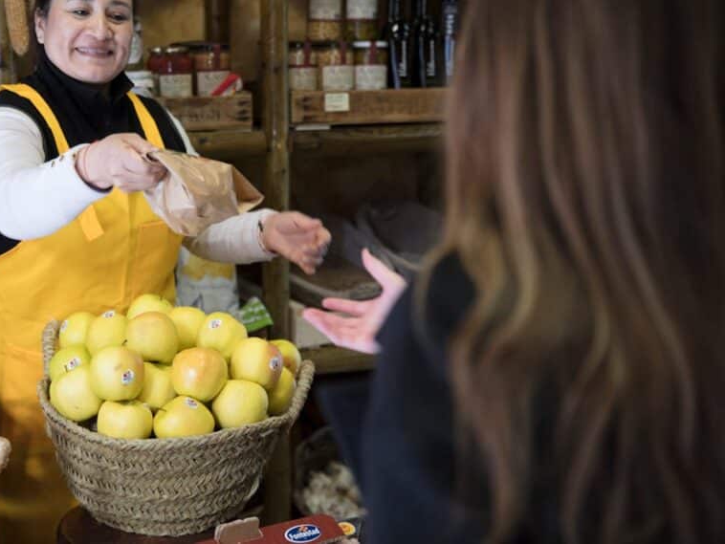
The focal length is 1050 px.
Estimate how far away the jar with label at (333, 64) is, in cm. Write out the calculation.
Opposite edges: (335, 43), (335, 92)
Physical size ≈ 14.0 cm
Size in the image = 92 - 43 = 49 px
Distance from the camera = focal length * physical size / size in the image = 1050 * 14.0 / 49 = 300.0 cm
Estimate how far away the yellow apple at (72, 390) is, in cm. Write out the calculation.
Opposite edges: (64, 373), (85, 421)
Physical size ≈ 7.2 cm
Size in the image = sqrt((85 - 64)^2 + (421 - 373)^2) = 52 px
Distance from the camera = focal length * physical size / size in the image = 1050 * 7.2 / 52 = 145.4 cm
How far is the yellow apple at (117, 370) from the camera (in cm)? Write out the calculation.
Opposite edges: (88, 373), (145, 373)
Physical size ≈ 7.6 cm
Size in the image = 145 - 88 = 57 px
Distance from the camera = focal length * physical size / size in the image = 1050 * 7.6 / 57 = 140.0 cm
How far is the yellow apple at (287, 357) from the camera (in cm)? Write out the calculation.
Opposite edges: (274, 339), (295, 375)
Physical size ≈ 6.4 cm
Size in the image = sqrt((295 - 274)^2 + (375 - 339)^2) = 42 px
Distance from the camera = focal length * physical size / size in the image = 1050 * 6.4 / 42 = 160.0 cm
